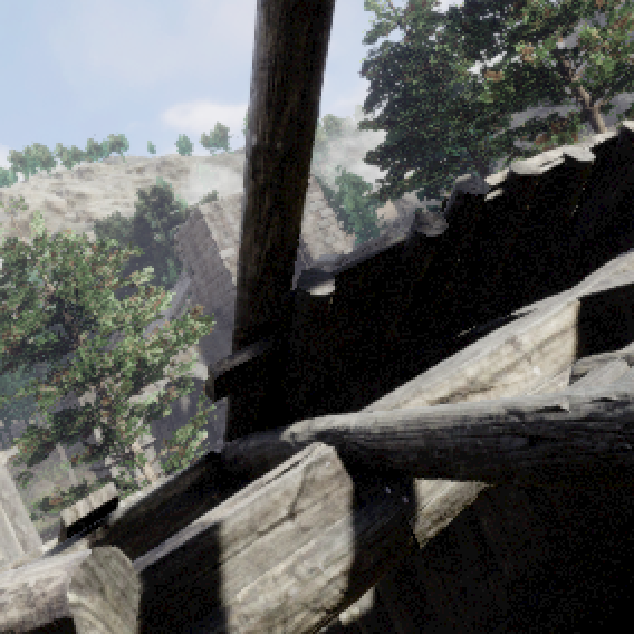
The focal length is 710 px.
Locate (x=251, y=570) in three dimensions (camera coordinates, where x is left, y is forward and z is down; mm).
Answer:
(396, 4242, 1413)

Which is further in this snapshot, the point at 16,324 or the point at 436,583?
the point at 16,324

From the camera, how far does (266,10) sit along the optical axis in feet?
12.6

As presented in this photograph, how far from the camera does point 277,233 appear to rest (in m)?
4.98

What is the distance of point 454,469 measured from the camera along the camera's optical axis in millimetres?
3957

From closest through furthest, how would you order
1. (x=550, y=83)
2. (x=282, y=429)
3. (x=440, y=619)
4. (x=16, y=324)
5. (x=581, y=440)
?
(x=581, y=440)
(x=282, y=429)
(x=440, y=619)
(x=550, y=83)
(x=16, y=324)

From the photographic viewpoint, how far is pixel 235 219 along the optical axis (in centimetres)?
3029

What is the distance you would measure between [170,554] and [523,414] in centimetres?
204

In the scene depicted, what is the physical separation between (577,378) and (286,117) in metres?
2.20

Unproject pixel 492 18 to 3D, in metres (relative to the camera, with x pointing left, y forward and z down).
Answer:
(-3.66, 14.76, -6.34)

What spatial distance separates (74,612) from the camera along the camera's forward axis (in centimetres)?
320

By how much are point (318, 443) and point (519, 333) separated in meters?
1.71

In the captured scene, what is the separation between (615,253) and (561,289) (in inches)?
36.1

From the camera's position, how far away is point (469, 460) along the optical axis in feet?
12.4

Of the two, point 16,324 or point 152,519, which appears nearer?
point 152,519

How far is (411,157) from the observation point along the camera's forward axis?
24.3 meters

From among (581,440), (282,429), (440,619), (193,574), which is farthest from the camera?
(440,619)

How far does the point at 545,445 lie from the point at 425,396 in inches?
68.0

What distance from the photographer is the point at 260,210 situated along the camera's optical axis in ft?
15.8

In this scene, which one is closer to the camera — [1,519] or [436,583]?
[436,583]

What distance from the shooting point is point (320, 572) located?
434cm

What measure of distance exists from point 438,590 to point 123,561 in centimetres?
495

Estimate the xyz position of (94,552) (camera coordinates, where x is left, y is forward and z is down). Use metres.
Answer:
(1.04, 3.38, 1.07)
